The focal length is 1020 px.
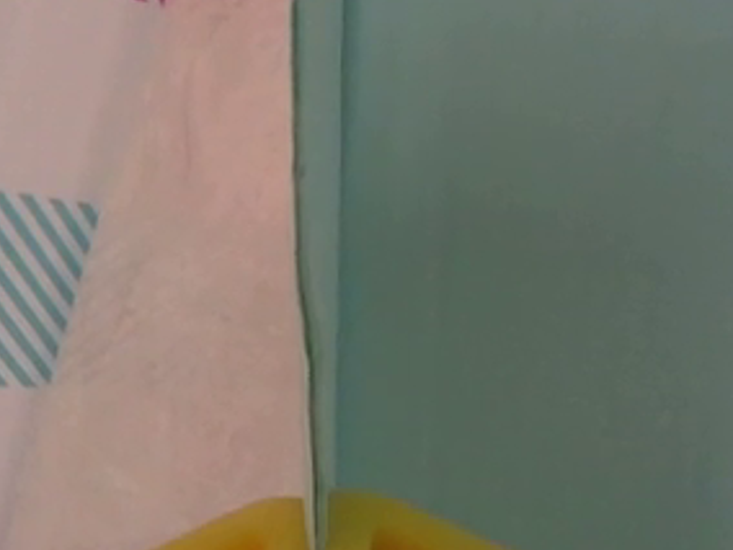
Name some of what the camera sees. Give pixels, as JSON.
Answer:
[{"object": "thin sheet", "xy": [713, 65]}]

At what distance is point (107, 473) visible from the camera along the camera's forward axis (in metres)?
0.391

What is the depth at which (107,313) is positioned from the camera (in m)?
0.402

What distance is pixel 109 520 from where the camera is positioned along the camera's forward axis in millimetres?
385

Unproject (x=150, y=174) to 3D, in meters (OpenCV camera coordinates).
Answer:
(-0.083, -0.039, 0.383)

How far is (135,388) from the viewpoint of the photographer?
0.378 m

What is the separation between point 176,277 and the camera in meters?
0.363

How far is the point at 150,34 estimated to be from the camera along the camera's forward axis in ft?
1.313

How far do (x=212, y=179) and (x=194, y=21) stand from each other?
6.4cm

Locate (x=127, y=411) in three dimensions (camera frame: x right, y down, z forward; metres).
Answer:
(-0.089, 0.051, 0.382)

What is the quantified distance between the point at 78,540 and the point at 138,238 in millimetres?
122

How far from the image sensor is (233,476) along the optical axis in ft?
1.064

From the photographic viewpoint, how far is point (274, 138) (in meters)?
0.320
